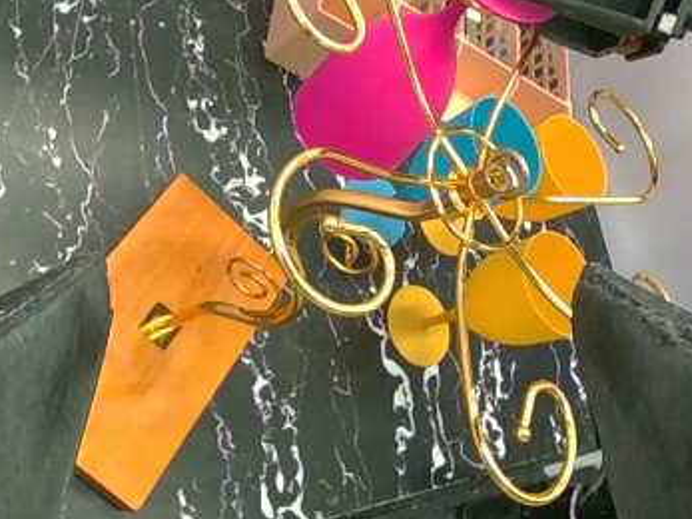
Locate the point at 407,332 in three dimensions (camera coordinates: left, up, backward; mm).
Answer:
(-55, -64, -710)

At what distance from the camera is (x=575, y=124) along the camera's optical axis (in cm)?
66.7

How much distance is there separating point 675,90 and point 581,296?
87.3 cm

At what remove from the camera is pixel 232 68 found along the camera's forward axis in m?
0.68

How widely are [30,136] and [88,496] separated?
0.809ft

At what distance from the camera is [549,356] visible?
831 millimetres

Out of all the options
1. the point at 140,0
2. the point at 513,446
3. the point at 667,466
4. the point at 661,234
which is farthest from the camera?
the point at 661,234

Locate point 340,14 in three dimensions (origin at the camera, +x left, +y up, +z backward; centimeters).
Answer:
(0.5, 22.7, -70.9)

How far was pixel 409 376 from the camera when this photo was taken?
705 millimetres

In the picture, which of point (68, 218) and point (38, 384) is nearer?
point (38, 384)

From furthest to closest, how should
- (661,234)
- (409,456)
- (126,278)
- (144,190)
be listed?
(661,234), (409,456), (144,190), (126,278)

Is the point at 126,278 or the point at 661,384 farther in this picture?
the point at 126,278

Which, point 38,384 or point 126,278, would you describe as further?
point 126,278

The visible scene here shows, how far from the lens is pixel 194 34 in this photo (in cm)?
66.0

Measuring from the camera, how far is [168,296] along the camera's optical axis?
1.837ft

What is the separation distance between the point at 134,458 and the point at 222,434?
0.261 feet

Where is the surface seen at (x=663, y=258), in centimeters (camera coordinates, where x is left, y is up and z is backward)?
(-38.0, 0.2, -93.8)

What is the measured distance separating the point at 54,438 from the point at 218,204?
0.51 m

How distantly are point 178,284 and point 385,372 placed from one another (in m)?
0.21

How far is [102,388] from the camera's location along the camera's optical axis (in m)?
0.52

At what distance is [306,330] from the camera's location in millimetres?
650

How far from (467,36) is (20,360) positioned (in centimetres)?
78.1

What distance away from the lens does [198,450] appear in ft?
1.86
